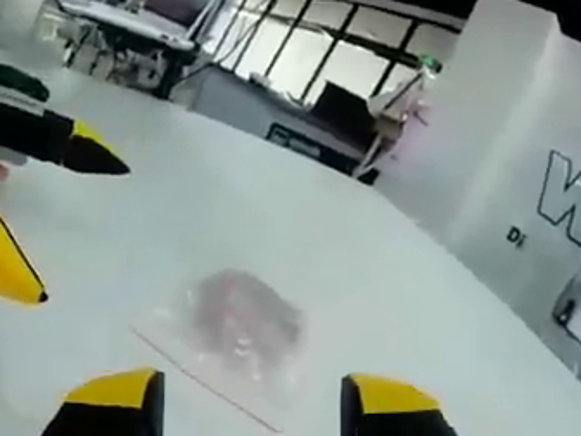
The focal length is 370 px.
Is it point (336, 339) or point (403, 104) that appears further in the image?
point (403, 104)

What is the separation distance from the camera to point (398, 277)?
537mm

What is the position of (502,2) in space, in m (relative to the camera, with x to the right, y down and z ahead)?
(1.915, -1.820, 2.384)

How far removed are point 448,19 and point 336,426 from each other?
13.978 ft

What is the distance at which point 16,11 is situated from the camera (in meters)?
2.272

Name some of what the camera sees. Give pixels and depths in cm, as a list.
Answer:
- bag (230, 324): 21.3 cm

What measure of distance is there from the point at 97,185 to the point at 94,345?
175 millimetres

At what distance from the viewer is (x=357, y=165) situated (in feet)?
9.979

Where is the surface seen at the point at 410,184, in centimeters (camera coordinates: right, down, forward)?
(97.5, -26.5, 284.1)

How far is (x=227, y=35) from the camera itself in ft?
16.469

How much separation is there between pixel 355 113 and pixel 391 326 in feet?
11.456

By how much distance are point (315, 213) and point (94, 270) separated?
41.4 cm

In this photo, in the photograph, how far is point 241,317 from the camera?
21.7 centimetres

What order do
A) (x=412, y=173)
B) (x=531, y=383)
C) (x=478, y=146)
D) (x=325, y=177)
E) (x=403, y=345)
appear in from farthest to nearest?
(x=412, y=173) > (x=478, y=146) > (x=325, y=177) > (x=531, y=383) > (x=403, y=345)

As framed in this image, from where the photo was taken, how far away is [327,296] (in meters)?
0.355

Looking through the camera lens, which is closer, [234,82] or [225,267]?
[225,267]

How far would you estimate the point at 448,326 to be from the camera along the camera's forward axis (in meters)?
0.473

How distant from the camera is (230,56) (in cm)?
499.0
